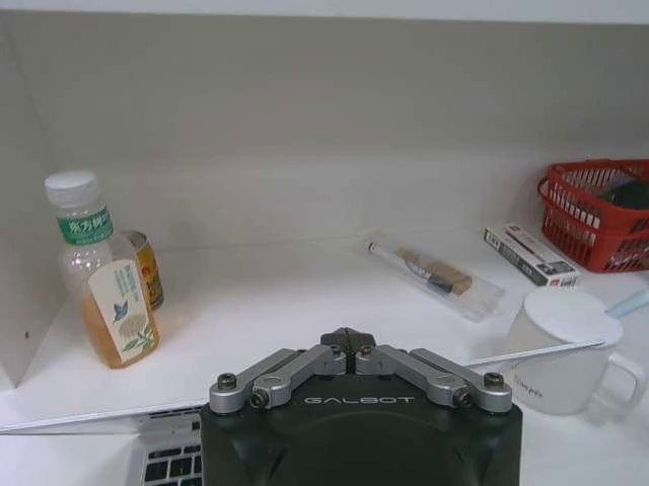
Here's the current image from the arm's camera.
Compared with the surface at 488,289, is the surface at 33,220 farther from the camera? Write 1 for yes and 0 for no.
0
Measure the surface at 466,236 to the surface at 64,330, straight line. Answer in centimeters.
About 59.5 centimetres.
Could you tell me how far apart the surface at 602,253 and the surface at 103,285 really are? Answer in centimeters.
About 63.2 centimetres.
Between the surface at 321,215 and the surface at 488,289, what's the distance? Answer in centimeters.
About 26.7 centimetres.
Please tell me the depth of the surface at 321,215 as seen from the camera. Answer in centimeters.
About 63.0 centimetres.
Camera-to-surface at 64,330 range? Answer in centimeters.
About 46.3 centimetres.
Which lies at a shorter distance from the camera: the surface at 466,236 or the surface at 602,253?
The surface at 602,253.
